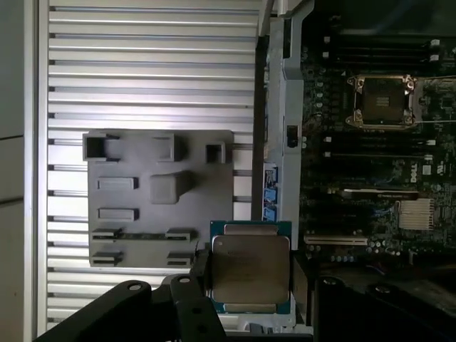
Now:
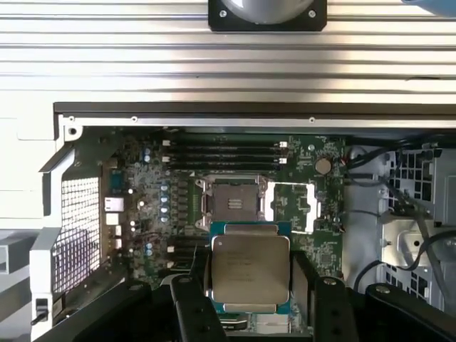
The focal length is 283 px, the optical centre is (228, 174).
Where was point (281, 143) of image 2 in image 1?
[433, 41]
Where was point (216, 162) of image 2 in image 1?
[365, 62]
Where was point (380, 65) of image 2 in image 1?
out of view
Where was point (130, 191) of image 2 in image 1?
hidden
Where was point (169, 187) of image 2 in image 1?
[322, 85]
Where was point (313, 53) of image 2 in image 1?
out of view
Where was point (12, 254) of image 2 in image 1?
[174, 144]
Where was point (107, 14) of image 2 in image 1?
out of view
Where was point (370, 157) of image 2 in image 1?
out of view
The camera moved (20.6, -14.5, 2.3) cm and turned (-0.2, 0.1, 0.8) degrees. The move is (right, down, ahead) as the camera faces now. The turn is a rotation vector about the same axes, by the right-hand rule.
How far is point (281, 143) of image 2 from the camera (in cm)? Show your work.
In image 1: (433, 41)
Lens distortion: small
Corrected for the turn = (433, 41) rotated by (0.2, -0.1, -0.8) degrees = (431, 37)
Shift in x = 431 − 281 = 150 px
Pixels from centre = 431 − 228 = 203 px
Depth = (focal length × move right − pixels from centre × move ahead) / shift = (283 × 20.6 − 203 × 2.3) / 150 = (5829.8 − 466.9) / 150 = 5362.9 / 150 = 35.8 cm
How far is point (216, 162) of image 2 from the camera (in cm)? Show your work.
In image 1: (365, 62)
Lens distortion: small
Corrected for the turn = (365, 62) rotated by (0.2, -0.1, -0.8) degrees = (363, 59)
Shift in x = 363 − 216 = 147 px
Pixels from centre = 363 − 228 = 135 px
Depth = (focal length × move right − pixels from centre × move ahead) / shift = (283 × 20.6 − 135 × 2.3) / 147 = (5829.8 − 310.5) / 147 = 5519.3 / 147 = 37.5 cm
